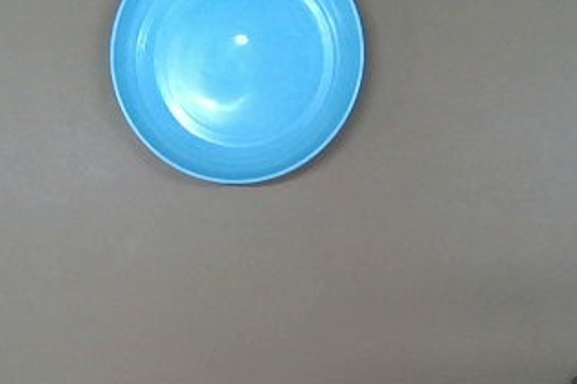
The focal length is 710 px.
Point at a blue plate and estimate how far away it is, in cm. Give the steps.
Position in the image: (237, 54)
Opposite edges: (109, 55), (364, 55)
Span in pixels = 364 - 109 = 255 px
Real span ~ 20.1 cm
Depth = focal length * real span / span in pixels = 710 * 20.1 / 255 = 56.0 cm
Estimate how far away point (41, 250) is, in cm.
60.2
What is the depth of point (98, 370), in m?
0.61
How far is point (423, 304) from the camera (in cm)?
59.3
